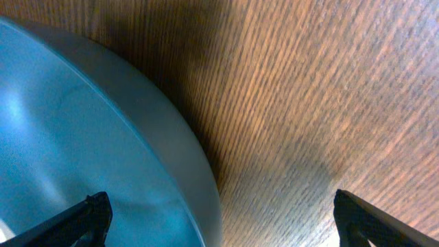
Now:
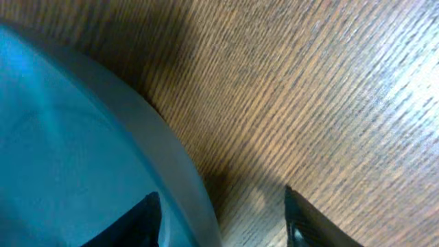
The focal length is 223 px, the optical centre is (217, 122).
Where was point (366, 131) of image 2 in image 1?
[309, 90]
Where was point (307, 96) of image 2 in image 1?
[252, 68]
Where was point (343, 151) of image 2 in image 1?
[295, 111]
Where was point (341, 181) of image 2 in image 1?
[299, 138]
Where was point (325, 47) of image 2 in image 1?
[255, 22]
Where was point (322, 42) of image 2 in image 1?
[251, 18]
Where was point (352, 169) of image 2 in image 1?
[306, 126]
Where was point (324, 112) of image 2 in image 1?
[270, 79]
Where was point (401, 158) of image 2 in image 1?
[346, 109]
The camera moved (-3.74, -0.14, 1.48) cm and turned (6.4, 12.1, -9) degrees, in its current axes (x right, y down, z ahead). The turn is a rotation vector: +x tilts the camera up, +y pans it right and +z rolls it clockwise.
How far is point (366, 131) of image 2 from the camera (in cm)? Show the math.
Same point in image 1: (309, 90)
Lens distortion: small
Without the rotation = (309, 90) rotated by (-6.4, -12.1, 9) degrees = (259, 126)
Disparity in x = 259 - 366 = -107 px
Pixels from centre = 259 - 217 = 42 px
Depth = (focal length * move right - pixels from centre * move ahead) / disparity = (223 * (-3.74) - 42 * 1.48) / (-107) = (-834.02 - 62.16) / (-107) = -896.18 / (-107) = 8.4 cm
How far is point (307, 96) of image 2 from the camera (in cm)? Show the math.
Same point in image 1: (252, 68)
Lens distortion: small
Without the rotation = (252, 68) rotated by (-6.4, -12.1, 9) degrees = (210, 97)
Disparity in x = 210 - 307 = -97 px
Pixels from centre = 210 - 217 = -7 px
Depth = (focal length * move right - pixels from centre * move ahead) / disparity = (223 * (-3.74) - (-7) * 1.48) / (-97) = (-834.02 - (-10.36)) / (-97) = -823.66 / (-97) = 8.5 cm
